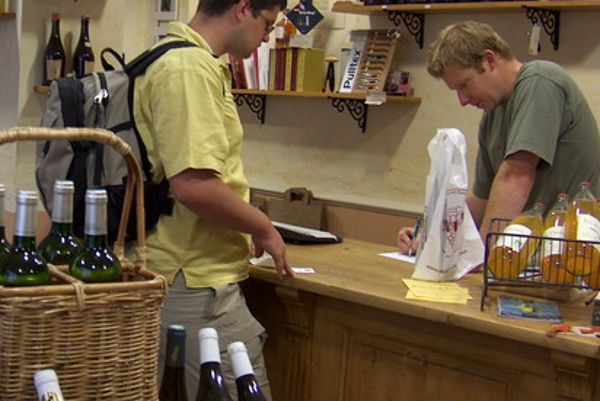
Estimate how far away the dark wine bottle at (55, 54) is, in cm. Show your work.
Edge pixels: (54, 13), (54, 80)
True size ≈ 27.0 cm
Size in pixels = 80 - 13 = 67 px
Focal length ≈ 930 px
Depth = focal length × true size / size in pixels = 930 × 27.0 / 67 = 374.8 cm
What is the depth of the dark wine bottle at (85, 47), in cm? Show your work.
Edge pixels: (84, 17), (83, 76)
True size ≈ 24.6 cm
Size in pixels = √((84 - 83)² + (76 - 17)²) = 59 px
Depth = focal length × true size / size in pixels = 930 × 24.6 / 59 = 387.8 cm
